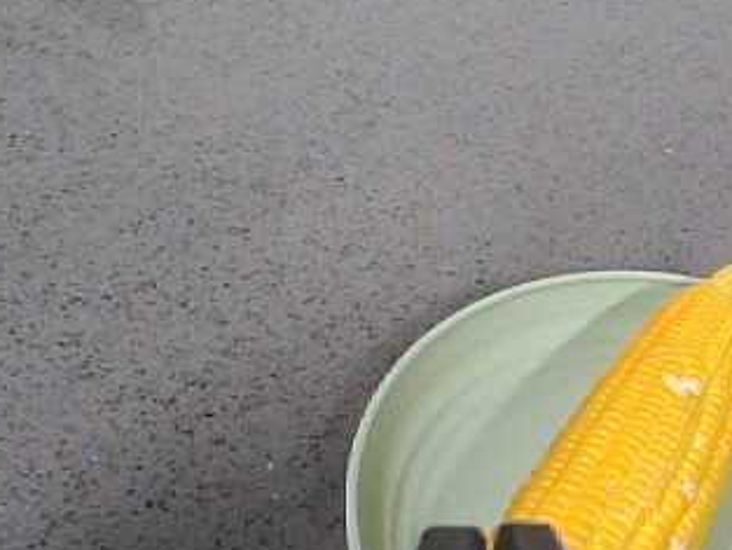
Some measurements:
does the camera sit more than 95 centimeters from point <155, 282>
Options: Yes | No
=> No
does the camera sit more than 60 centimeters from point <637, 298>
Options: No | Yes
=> No
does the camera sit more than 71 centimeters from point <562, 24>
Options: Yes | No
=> No
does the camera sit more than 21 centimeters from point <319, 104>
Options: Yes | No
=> Yes
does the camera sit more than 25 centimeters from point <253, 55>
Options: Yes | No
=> Yes
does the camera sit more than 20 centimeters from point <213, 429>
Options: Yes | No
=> Yes
